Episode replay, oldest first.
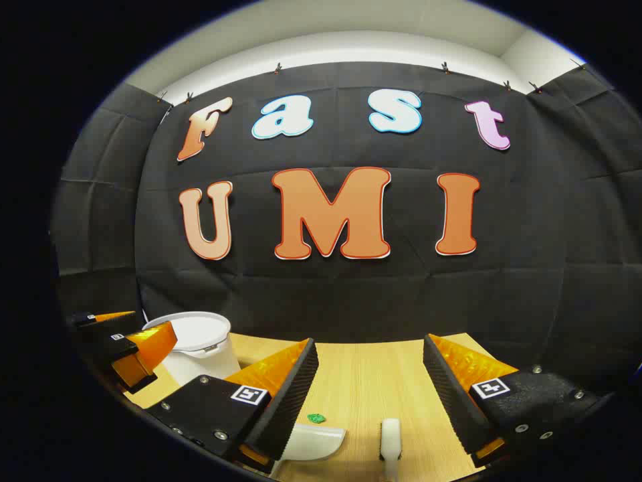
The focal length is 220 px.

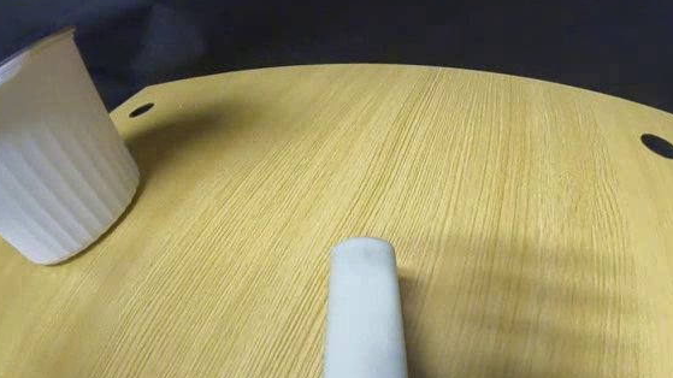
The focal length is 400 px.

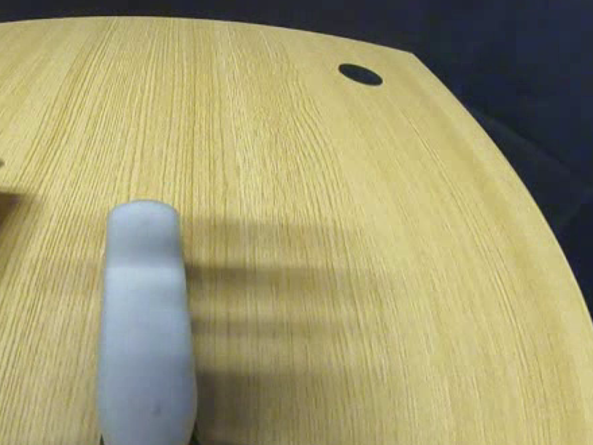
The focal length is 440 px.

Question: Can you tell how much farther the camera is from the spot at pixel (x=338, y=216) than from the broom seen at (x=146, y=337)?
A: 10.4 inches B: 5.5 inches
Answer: B: 5.5 inches

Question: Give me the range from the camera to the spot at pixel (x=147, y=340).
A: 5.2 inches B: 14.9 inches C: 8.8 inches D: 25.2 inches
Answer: A: 5.2 inches

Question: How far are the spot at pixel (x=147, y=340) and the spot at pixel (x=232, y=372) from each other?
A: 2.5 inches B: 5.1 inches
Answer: A: 2.5 inches

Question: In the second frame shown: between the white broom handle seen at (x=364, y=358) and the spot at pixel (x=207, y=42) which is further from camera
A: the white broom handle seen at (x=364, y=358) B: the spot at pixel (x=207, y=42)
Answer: B: the spot at pixel (x=207, y=42)

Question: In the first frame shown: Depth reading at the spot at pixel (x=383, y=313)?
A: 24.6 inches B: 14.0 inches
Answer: A: 24.6 inches

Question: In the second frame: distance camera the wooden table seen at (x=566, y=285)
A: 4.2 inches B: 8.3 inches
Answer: B: 8.3 inches

